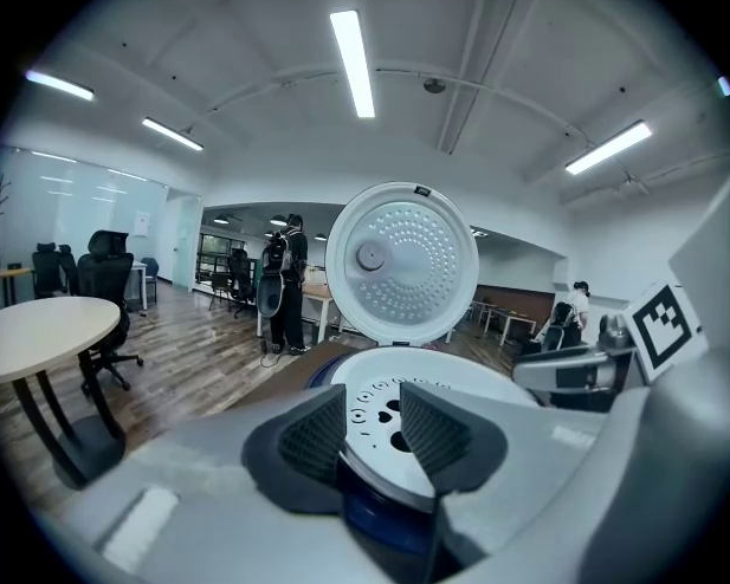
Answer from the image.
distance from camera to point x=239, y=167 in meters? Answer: About 3.05 meters
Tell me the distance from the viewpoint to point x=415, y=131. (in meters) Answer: About 2.28 meters
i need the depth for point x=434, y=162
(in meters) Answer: About 2.49 meters
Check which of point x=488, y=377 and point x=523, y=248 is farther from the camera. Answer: Point x=523, y=248
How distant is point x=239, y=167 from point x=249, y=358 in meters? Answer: About 4.05 meters
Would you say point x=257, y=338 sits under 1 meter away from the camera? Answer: No
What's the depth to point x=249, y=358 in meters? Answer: About 1.66 meters
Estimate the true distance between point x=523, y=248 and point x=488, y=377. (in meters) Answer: About 5.39 meters
